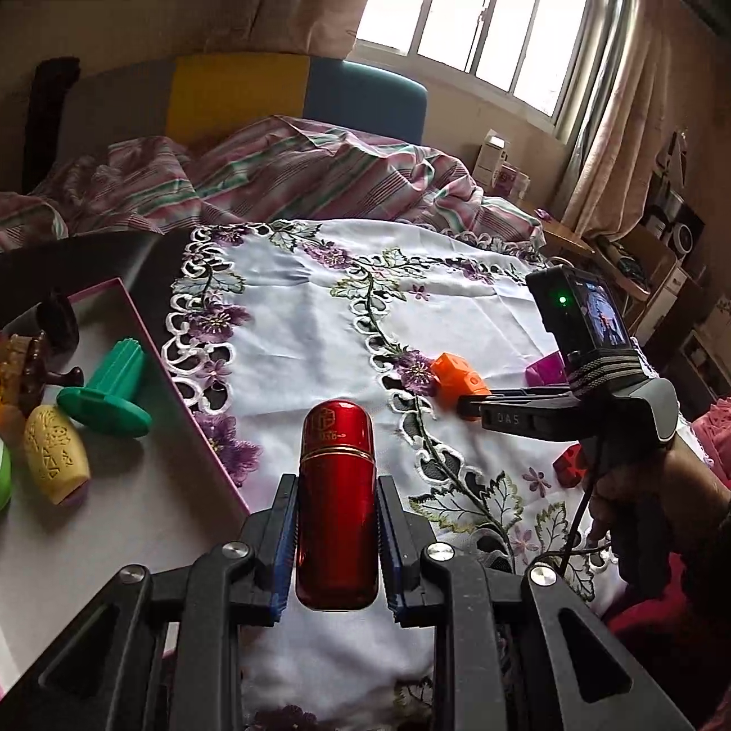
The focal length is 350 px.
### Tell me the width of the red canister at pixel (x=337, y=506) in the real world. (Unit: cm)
Roughly 2.4 centimetres.

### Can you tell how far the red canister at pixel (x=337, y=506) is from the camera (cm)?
Roughly 10.2 centimetres.

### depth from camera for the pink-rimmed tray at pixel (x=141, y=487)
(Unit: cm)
Roughly 18.1 centimetres.

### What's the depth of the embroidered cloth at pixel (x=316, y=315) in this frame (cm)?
Roughly 33.3 centimetres.

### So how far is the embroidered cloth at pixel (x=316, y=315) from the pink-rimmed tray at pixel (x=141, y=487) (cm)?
Roughly 22.5 centimetres.

